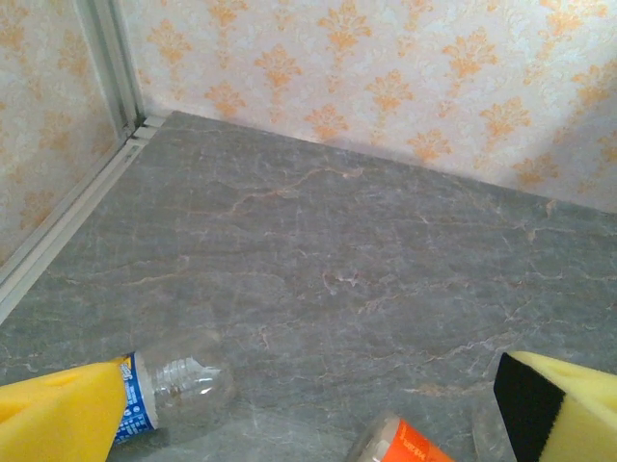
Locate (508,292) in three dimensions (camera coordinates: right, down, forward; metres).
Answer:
(0.225, 0.066, 0.413)

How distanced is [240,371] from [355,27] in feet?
1.240

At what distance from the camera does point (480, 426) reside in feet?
1.006

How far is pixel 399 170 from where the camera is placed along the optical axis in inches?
20.62

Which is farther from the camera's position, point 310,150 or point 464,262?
point 310,150

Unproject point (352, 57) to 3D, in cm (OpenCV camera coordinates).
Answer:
(5.7, -20.6, 44.5)

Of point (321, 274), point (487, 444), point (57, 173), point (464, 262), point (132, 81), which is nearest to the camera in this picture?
point (487, 444)

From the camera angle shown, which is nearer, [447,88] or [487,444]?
[487,444]

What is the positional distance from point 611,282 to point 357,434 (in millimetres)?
359

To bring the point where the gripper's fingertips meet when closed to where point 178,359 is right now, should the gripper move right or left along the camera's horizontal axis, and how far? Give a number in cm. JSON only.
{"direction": "left", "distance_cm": 9.2}

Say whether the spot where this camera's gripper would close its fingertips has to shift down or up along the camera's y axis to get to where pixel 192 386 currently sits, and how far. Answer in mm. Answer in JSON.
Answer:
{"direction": "down", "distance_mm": 77}

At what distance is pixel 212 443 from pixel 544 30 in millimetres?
494

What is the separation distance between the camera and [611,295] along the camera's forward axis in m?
0.427

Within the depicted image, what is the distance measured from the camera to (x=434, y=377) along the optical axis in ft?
1.122

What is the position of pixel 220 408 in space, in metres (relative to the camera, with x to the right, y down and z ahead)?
(-0.068, 0.143, 0.306)

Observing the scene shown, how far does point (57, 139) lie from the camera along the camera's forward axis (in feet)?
1.485

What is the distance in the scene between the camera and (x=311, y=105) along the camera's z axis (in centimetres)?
50.2

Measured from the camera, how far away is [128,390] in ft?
0.825

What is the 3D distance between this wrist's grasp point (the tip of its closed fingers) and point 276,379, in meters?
0.251

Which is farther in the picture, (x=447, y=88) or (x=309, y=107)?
(x=309, y=107)

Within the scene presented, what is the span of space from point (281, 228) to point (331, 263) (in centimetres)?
7.1

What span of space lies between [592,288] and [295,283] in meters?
0.342

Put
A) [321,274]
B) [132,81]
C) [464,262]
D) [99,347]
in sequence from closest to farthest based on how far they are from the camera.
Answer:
[99,347] < [321,274] < [464,262] < [132,81]

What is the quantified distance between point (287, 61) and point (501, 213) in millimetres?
336

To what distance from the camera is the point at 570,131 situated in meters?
0.452

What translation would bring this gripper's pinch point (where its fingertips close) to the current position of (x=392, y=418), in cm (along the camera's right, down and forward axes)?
(6.2, 9.8, 17.5)

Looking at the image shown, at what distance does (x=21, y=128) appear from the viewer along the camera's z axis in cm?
40.1
